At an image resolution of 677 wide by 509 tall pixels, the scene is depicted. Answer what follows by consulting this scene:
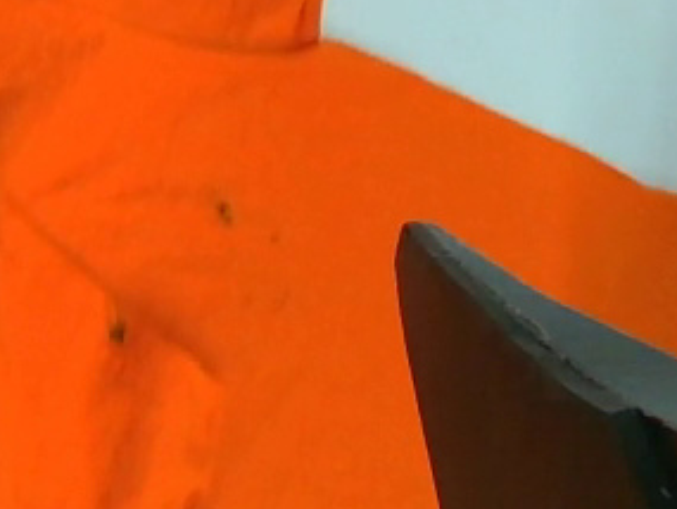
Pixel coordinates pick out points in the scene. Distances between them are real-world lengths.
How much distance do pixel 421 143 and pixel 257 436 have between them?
156 millimetres

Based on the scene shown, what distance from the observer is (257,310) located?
37.6 cm

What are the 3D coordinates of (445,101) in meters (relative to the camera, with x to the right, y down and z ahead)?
(0.050, -0.074, 0.451)

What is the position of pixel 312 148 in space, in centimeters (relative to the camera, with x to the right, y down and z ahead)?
(-1.2, -4.5, 39.8)

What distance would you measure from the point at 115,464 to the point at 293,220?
12.2 cm

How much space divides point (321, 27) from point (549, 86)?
0.495 ft

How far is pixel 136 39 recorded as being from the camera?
0.34 m

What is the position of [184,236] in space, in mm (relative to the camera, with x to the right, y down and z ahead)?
(-60, -7, 356)

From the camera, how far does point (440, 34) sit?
453mm

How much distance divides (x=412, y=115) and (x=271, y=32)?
0.278 feet

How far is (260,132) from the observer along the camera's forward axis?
1.250 ft

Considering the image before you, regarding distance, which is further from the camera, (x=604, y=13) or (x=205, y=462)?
(x=604, y=13)

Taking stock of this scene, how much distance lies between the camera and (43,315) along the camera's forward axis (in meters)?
0.32

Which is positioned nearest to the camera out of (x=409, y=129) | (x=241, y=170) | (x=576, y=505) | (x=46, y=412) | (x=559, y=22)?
(x=576, y=505)

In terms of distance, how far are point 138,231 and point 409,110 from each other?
0.502 feet

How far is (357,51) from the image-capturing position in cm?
41.6

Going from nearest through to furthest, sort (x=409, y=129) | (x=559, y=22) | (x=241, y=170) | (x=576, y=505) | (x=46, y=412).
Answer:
(x=576, y=505), (x=46, y=412), (x=241, y=170), (x=409, y=129), (x=559, y=22)

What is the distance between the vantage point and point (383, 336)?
41.8 cm

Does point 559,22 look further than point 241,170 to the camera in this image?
Yes

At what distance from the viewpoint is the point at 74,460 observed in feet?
1.06

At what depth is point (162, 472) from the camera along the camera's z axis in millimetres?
346

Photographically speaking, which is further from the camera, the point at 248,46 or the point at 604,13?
the point at 604,13
